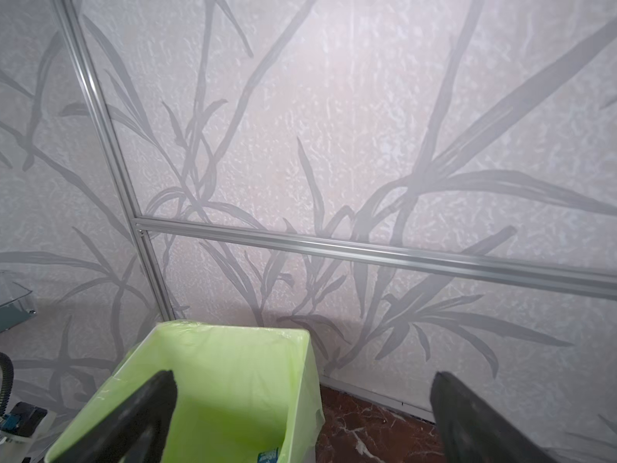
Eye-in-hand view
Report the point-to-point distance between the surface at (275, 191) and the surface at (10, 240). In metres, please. Roughly 0.590 metres
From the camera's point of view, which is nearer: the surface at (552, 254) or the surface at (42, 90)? The surface at (552, 254)
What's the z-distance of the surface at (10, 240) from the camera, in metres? Roughly 0.548 metres
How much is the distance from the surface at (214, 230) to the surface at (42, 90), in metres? Roughly 0.482 metres
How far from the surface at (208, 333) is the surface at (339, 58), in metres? Roughly 0.491 metres
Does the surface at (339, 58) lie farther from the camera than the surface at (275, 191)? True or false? False
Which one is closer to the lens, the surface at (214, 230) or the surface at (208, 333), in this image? The surface at (208, 333)
